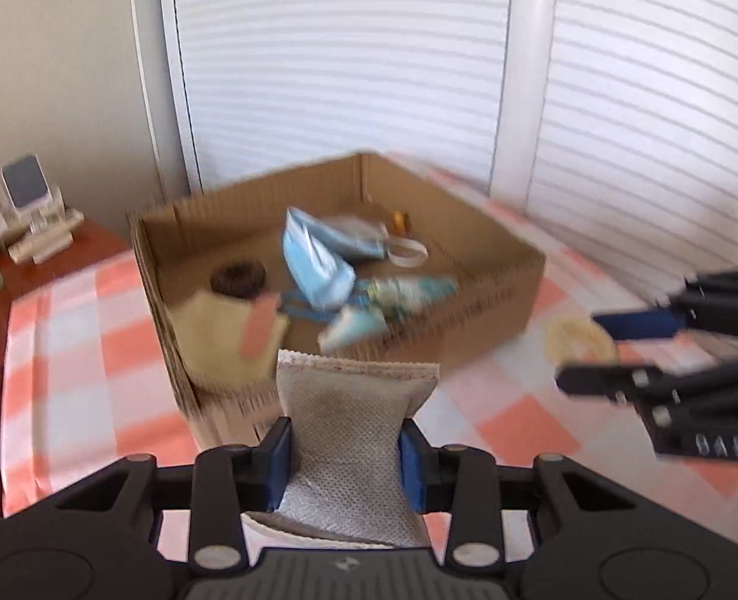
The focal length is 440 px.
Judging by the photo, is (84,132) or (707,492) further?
(84,132)

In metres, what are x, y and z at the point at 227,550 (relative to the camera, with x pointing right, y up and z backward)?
(-0.021, -0.038, -0.057)

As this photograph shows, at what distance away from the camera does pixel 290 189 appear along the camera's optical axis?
0.420 meters

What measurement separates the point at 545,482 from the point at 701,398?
0.101 m

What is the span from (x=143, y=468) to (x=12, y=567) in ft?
0.136

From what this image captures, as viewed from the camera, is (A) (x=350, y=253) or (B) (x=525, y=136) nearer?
(A) (x=350, y=253)

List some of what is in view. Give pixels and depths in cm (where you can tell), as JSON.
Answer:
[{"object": "grey mesh pouch", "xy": [352, 417]}, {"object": "cardboard box", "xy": [470, 329], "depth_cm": 27.4}]

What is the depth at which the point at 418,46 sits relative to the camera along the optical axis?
508 mm

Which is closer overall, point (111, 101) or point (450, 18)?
point (450, 18)

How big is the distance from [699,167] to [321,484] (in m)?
0.472

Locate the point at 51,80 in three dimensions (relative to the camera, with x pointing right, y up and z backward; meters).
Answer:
(-0.607, 0.440, -0.611)

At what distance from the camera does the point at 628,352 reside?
315 mm

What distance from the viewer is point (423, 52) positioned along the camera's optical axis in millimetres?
509

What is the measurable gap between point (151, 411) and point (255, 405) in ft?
0.400

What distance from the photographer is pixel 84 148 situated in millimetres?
743

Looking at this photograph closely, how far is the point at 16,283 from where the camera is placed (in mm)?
473

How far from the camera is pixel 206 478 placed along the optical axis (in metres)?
0.078

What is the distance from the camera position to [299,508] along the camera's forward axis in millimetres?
121
